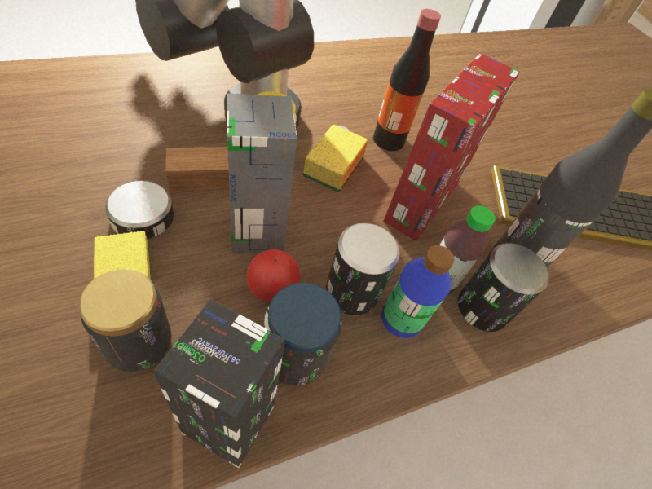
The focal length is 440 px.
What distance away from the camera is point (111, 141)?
2.300 feet

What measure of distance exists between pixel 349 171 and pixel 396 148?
13.3 centimetres

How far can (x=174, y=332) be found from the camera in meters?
0.528

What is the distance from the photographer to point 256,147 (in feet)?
1.509

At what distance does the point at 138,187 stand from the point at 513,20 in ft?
5.343

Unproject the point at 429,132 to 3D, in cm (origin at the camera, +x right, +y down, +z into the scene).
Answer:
(12.7, -13.8, 53.6)

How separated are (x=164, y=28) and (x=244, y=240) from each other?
0.349 meters

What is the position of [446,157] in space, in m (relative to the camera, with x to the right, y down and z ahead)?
(0.150, -0.108, 0.544)

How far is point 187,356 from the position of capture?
327 millimetres

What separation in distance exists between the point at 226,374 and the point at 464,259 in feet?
1.125

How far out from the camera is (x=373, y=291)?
52.7 centimetres

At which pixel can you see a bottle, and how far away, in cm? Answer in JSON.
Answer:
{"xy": [468, 242], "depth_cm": 53.1}

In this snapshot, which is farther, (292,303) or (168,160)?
(168,160)

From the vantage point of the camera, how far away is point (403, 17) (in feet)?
8.364

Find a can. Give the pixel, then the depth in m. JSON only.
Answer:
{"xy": [502, 287], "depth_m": 0.516}

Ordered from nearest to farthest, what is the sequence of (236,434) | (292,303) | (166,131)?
(236,434) < (292,303) < (166,131)

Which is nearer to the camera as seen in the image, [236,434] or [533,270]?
[236,434]

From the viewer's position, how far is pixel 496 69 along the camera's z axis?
0.581 m

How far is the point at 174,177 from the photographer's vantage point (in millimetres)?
637
